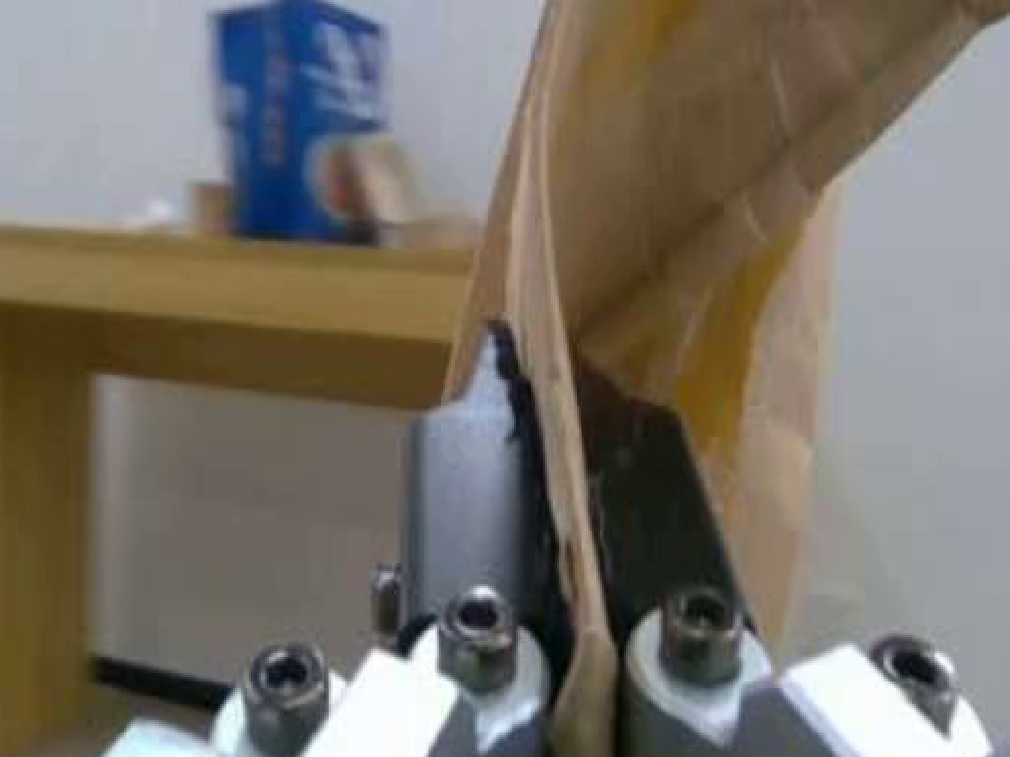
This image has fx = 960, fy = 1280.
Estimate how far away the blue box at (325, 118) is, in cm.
176.7
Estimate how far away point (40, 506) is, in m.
2.00
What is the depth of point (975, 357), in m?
1.69
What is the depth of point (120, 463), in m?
2.27
